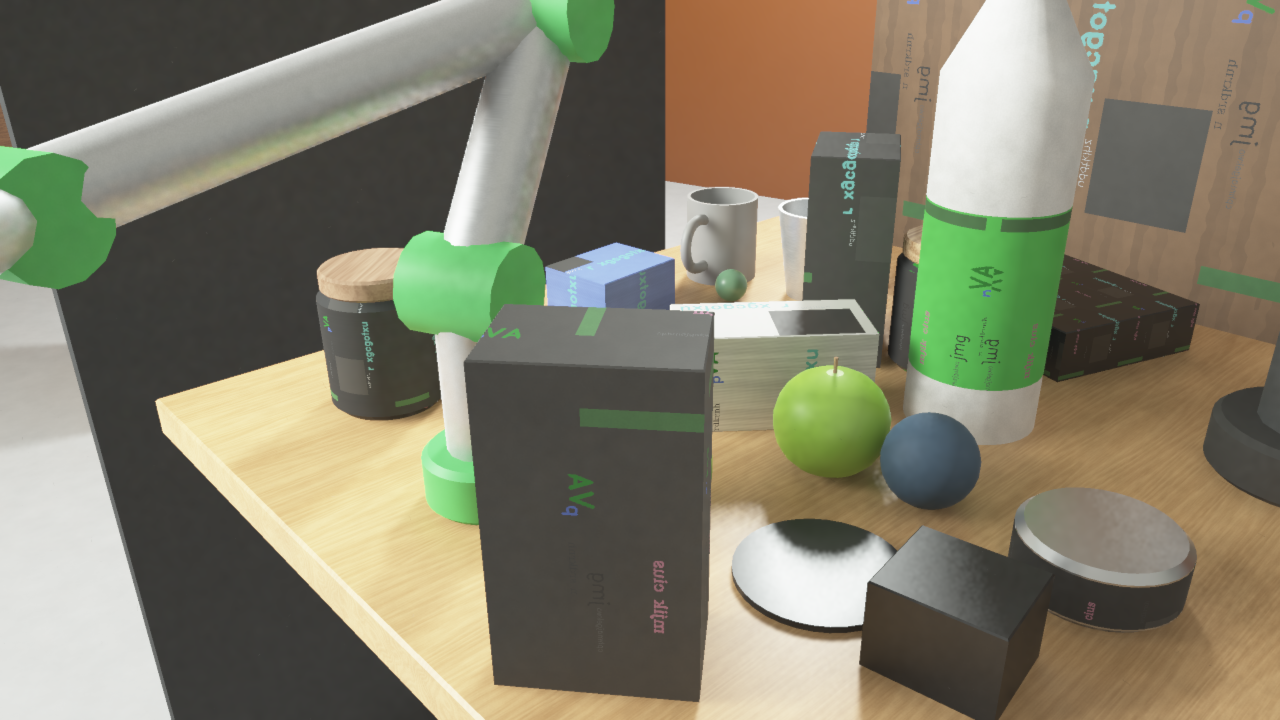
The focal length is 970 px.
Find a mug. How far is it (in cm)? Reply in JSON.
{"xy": [719, 233], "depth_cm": 90.8}
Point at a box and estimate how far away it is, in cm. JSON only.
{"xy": [955, 622], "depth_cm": 41.3}
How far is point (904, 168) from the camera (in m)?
1.205
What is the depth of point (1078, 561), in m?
0.469
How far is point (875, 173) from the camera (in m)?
0.696
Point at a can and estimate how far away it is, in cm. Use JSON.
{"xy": [1106, 558], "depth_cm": 47.1}
